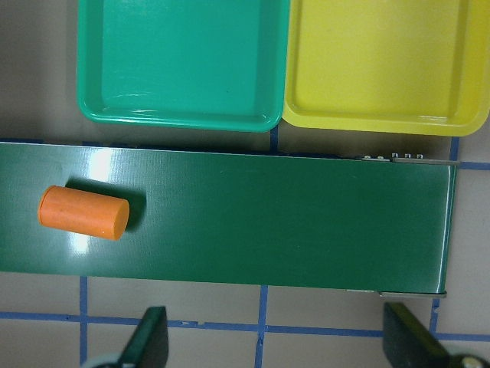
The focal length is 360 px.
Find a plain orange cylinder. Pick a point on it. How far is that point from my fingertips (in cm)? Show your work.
Where the fingertips would meet: pixel (272, 312), depth ≈ 16.0 cm
Plain orange cylinder: pixel (66, 208), depth ≈ 37.7 cm
Forward = object depth - fingertip depth = 37.7 - 16.0 = 21.7 cm
Right of the fingertips ≈ -20.2 cm
Down from the fingertips ≈ -3.1 cm
Total distance = sqrt(forward^2 + right^2 + down^2) = sqrt(21.7^2 + (-20.2)^2 + (-3.1)^2) = 29.8 cm
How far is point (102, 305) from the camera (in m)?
0.488
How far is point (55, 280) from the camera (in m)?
0.484
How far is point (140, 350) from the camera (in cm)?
11.3
